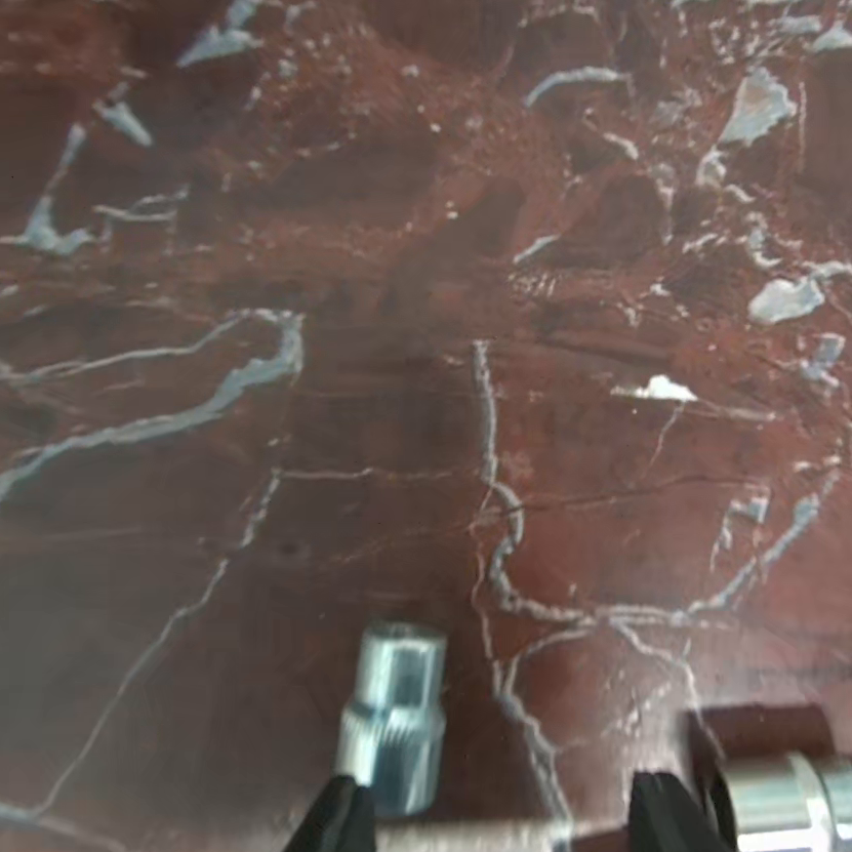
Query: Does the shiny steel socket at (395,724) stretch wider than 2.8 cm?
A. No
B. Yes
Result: A
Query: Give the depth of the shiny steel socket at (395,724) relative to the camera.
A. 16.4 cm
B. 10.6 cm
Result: B
